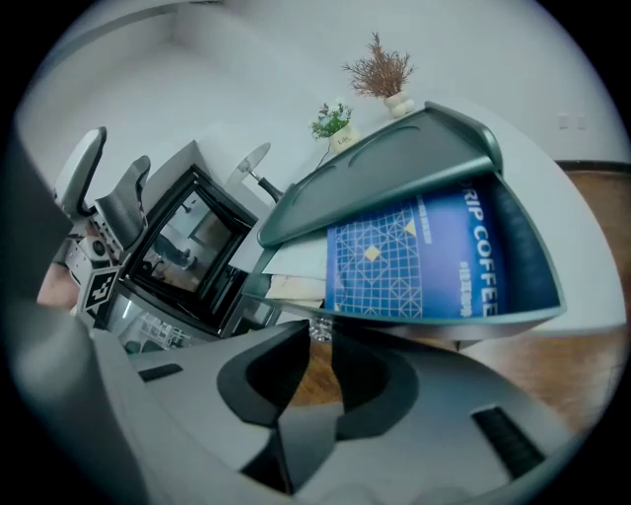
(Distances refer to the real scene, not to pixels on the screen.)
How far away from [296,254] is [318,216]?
5.3cm

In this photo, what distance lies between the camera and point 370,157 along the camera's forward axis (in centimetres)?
12.9

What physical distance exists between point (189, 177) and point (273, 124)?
0.694 m

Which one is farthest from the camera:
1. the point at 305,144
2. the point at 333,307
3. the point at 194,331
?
the point at 305,144

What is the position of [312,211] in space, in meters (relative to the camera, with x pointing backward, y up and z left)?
(-0.147, 0.038, 0.005)

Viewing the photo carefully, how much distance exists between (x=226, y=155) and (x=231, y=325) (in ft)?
3.612

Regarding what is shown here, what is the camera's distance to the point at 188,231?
1282 millimetres

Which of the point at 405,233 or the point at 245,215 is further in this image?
the point at 245,215

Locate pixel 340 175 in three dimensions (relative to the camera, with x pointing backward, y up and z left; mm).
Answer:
(-152, 82, -26)

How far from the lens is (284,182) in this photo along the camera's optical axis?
3.109ft

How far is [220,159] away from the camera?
34.2cm

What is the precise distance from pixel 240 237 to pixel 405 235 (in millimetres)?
1687

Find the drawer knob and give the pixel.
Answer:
[315,328]

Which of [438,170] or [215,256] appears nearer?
[438,170]

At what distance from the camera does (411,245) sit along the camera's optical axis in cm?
7.2

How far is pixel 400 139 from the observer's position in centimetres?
11.0

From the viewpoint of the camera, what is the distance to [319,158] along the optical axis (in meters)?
0.713

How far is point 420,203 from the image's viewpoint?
90mm
